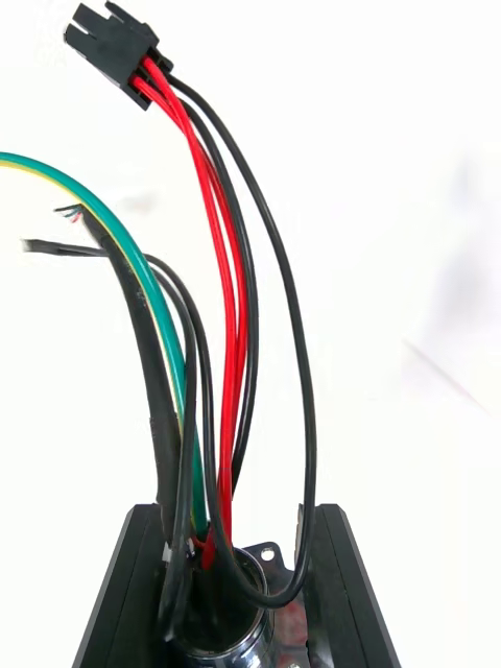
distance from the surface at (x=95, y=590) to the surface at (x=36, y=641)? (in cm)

That's roughly 3.4 cm.

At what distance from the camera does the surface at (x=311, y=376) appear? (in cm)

18.1 cm.

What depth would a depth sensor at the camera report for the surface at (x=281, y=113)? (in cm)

It's roughly 18.0 cm from the lens.

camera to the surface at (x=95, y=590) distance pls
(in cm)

Roughly 17.8 cm.

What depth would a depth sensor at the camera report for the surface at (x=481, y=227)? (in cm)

Maybe 18.3 cm.

